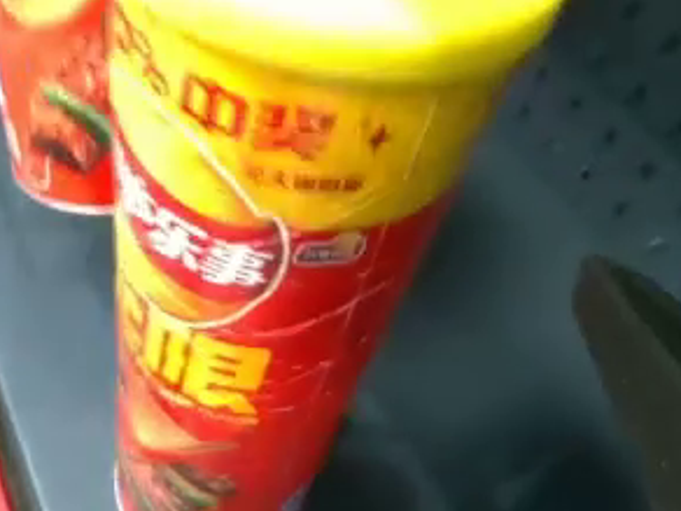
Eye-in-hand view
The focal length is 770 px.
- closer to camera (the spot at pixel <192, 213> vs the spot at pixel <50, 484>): The spot at pixel <192, 213>
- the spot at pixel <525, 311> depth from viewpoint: 36.6 cm
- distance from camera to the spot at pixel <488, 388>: 33.2 cm
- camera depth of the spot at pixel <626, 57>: 37.4 cm
